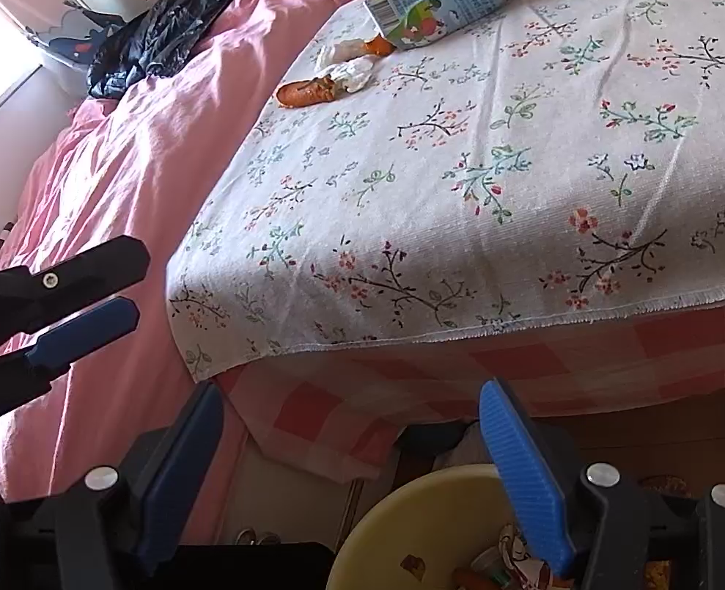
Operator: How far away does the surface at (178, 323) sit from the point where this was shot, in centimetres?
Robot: 33.0
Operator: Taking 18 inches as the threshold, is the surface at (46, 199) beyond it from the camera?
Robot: Yes.
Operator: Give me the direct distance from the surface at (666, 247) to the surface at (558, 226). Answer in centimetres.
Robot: 4.8
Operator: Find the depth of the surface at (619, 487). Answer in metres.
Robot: 0.068
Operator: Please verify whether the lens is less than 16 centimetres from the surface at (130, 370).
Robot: No.
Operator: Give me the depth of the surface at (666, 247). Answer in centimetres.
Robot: 15.2
